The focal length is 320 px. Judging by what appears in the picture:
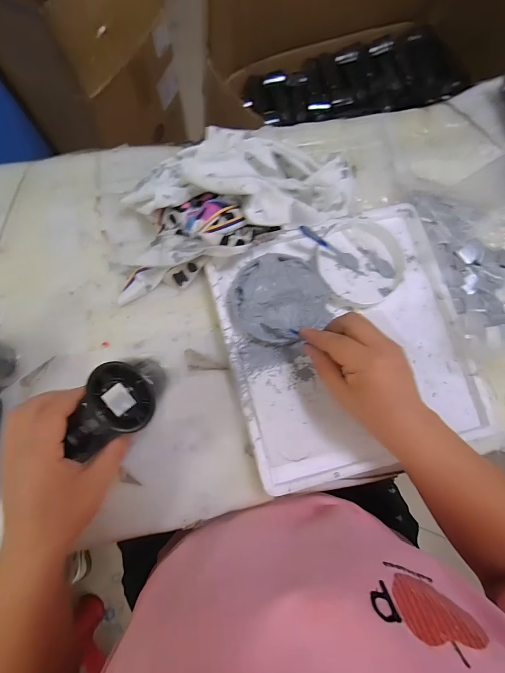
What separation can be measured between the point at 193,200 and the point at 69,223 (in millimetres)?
145

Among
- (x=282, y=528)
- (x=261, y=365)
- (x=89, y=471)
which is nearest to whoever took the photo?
(x=89, y=471)

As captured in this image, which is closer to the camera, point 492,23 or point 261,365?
point 261,365

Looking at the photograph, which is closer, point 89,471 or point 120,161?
point 89,471

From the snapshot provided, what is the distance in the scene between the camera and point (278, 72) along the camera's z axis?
33.98 inches

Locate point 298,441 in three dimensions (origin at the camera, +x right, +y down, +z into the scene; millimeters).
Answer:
(46, 110, 325)

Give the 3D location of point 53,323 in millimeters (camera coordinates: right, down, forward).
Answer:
(-221, -11, 350)

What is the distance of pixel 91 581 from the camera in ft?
2.846

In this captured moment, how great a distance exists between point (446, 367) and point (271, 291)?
0.211 metres

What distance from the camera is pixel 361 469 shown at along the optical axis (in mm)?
315

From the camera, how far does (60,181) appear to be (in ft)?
1.265

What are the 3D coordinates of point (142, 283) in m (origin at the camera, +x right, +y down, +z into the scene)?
(-0.123, -0.055, 0.358)

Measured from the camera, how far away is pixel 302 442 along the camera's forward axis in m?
0.325

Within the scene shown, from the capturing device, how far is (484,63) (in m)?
0.788

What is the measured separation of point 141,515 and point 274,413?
168 mm

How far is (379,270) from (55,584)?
0.426m

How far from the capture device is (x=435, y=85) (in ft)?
2.873

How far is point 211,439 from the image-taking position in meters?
0.336

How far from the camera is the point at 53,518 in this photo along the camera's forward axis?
0.719ft

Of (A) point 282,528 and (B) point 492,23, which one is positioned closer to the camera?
(A) point 282,528

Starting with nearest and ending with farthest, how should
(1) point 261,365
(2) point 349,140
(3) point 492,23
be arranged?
(1) point 261,365 < (2) point 349,140 < (3) point 492,23

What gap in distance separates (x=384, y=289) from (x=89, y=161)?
1.250 ft

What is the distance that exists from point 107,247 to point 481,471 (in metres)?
0.442
